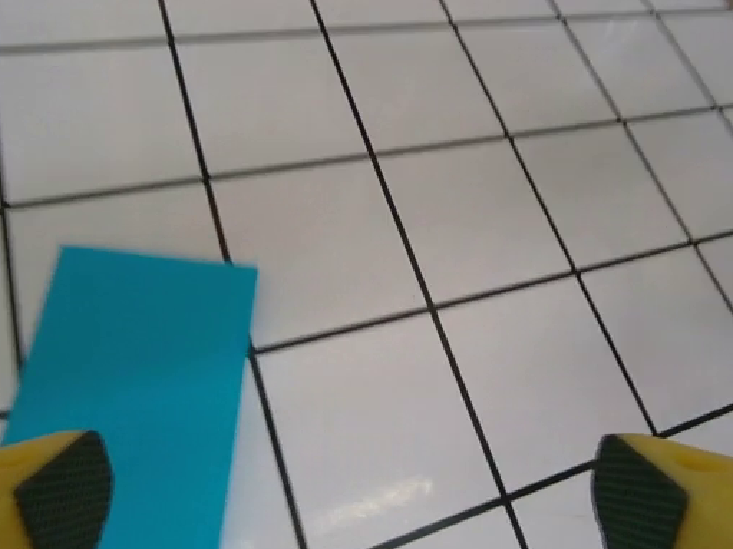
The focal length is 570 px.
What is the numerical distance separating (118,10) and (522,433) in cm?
33.6

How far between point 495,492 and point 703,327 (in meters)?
0.179

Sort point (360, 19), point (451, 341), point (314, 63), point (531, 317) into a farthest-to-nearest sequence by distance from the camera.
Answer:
1. point (360, 19)
2. point (314, 63)
3. point (531, 317)
4. point (451, 341)

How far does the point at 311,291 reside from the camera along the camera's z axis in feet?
0.965

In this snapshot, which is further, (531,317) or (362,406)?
(531,317)

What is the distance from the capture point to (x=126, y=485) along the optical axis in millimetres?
237

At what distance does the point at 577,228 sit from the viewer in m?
0.361

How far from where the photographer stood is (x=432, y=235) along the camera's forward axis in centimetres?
32.9

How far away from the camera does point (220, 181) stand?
0.305m

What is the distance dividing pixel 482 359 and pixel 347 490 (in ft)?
0.325

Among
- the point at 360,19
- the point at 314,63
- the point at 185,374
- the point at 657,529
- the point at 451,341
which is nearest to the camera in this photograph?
the point at 657,529

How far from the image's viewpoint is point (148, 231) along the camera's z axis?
0.282 m

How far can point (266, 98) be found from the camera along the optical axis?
0.335m

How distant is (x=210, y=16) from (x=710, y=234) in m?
0.362

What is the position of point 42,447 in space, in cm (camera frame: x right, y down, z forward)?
(-4.8, 2.6, 8.2)

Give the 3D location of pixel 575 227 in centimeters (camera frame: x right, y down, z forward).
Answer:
(13.1, -3.0, 36.1)

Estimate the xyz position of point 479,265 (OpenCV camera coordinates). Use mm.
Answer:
(65, -5, 329)

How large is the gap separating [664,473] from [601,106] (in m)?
0.389

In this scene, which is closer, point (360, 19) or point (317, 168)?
point (317, 168)

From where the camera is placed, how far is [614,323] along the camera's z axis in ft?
1.113

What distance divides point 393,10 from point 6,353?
323 mm

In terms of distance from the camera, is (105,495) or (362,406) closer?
(105,495)

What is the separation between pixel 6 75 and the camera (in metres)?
0.294
